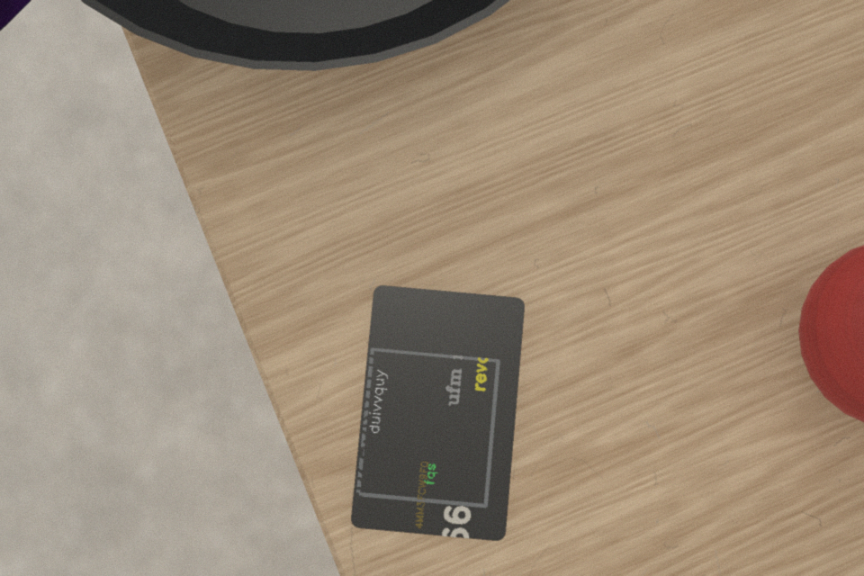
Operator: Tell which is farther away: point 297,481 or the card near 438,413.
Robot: Point 297,481 is farther.
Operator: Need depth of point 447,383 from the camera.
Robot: Its depth is about 0.615 m.
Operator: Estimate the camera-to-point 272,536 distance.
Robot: Maybe 1.473 m.
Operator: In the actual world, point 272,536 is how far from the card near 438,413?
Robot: ~0.886 m
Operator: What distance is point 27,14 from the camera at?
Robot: Around 1.554 m.
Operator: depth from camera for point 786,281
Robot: I'd estimate 0.622 m.
